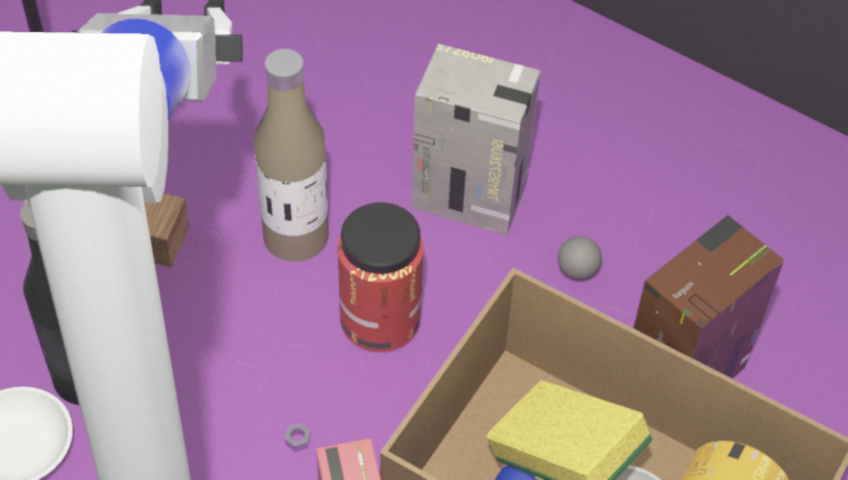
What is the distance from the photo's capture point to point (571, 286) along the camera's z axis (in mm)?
1395

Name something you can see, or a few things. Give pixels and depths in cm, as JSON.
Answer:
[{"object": "box", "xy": [473, 138], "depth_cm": 133.4}]

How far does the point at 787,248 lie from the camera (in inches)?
56.15

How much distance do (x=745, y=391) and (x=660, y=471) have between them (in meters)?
0.126

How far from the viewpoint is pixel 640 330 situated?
4.100 ft

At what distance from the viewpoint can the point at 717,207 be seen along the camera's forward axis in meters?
1.452

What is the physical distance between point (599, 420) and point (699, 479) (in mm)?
87

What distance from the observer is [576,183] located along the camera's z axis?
4.807 feet

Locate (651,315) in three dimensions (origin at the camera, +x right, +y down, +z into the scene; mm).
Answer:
(179, 59, 1224)

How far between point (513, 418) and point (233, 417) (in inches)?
9.60

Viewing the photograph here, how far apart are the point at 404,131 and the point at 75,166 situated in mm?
816

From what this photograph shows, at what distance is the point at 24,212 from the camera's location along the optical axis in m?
1.141

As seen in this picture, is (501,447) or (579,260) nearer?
(501,447)

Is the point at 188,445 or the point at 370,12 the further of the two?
the point at 370,12

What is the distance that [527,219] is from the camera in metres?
1.439

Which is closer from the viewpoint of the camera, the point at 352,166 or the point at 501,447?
the point at 501,447

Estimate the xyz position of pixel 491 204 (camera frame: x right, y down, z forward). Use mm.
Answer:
(61, -32, 1398)

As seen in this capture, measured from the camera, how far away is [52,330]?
1.217 metres
